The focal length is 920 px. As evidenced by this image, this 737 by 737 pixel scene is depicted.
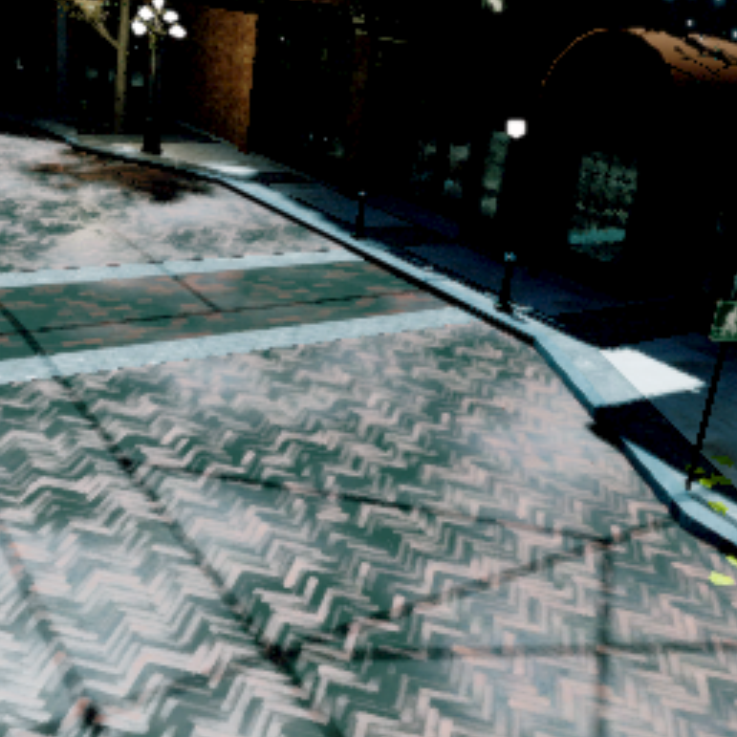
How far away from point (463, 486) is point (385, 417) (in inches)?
59.9

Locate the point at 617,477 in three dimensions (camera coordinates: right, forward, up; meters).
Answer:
(2.54, 9.70, -1.08)

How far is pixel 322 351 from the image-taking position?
11.9 m

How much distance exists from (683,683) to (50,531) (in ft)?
16.3

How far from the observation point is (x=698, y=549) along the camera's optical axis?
862cm

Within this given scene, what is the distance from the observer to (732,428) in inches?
428

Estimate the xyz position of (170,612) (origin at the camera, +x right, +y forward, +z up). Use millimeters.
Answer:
(-1460, 6840, -1756)

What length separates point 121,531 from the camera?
7.67 meters

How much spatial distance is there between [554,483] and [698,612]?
6.66 feet

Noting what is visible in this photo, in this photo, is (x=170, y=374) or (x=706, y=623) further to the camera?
(x=170, y=374)

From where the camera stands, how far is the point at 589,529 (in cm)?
869

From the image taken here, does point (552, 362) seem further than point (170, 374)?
Yes

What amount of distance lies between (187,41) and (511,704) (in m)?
23.6

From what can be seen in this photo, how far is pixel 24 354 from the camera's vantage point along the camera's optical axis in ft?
34.8

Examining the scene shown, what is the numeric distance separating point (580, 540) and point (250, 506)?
2970 millimetres

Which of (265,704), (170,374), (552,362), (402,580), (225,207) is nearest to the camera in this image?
(265,704)

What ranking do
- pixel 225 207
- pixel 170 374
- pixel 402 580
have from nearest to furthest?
1. pixel 402 580
2. pixel 170 374
3. pixel 225 207

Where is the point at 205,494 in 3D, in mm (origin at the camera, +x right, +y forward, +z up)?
(-1491, 8361, -1111)

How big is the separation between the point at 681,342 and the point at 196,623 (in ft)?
30.0

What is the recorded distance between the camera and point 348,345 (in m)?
12.2

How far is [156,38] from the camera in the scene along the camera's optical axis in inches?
825

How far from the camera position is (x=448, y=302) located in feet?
47.1

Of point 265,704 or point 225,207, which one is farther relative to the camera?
point 225,207
